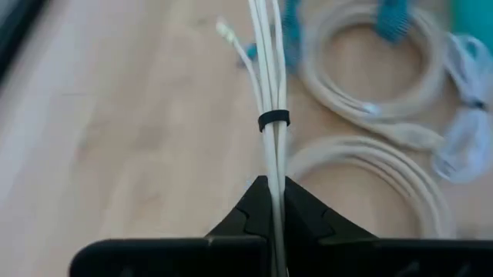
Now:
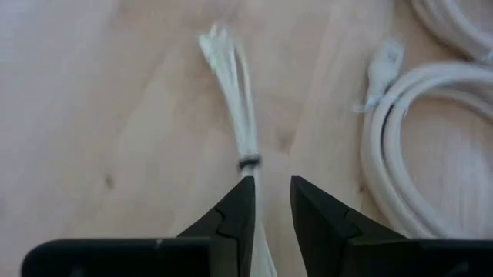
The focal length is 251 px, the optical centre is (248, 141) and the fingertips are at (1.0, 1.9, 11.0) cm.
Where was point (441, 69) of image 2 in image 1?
[329, 143]
